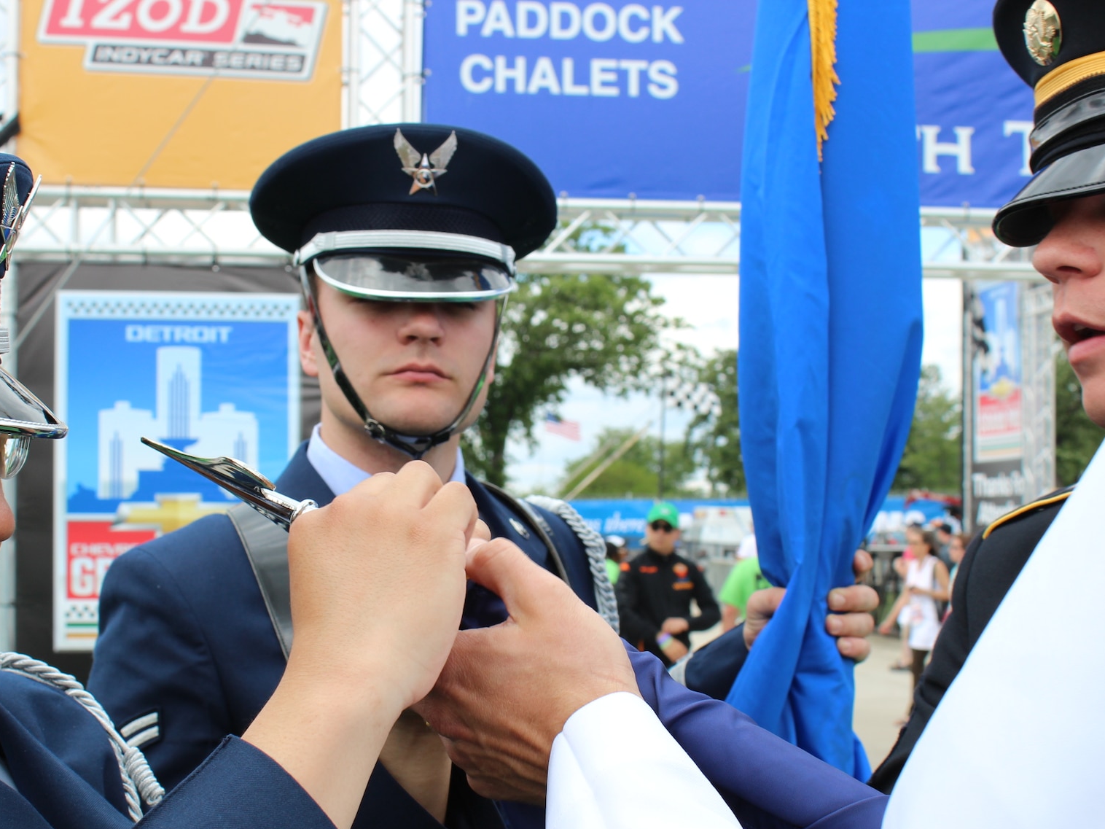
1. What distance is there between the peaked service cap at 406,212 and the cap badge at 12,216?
~398 millimetres
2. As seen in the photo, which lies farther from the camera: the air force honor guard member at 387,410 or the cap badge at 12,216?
The air force honor guard member
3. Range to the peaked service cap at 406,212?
~1071 millimetres
